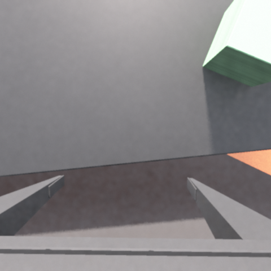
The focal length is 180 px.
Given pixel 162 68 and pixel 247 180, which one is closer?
pixel 162 68

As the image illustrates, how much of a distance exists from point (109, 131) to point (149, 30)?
106 mm

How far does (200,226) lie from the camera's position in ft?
0.68

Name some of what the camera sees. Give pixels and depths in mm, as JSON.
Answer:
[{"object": "block", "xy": [264, 39], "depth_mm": 115}]

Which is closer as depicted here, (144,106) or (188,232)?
(144,106)

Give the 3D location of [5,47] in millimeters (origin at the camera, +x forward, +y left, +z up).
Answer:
(180, 126, 86)

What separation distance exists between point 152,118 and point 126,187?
0.22m

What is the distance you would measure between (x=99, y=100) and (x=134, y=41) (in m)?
0.07

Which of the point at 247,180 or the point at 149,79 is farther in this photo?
the point at 247,180

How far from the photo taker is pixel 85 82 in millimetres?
178

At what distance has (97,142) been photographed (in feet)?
0.60

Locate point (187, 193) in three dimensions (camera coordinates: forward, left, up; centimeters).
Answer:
(29.3, -8.8, -9.7)

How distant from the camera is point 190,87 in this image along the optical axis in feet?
0.56

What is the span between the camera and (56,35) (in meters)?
0.17

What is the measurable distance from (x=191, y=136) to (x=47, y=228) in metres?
0.23

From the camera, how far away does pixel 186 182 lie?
0.34m

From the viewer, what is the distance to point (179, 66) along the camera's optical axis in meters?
0.17

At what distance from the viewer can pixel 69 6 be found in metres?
0.17
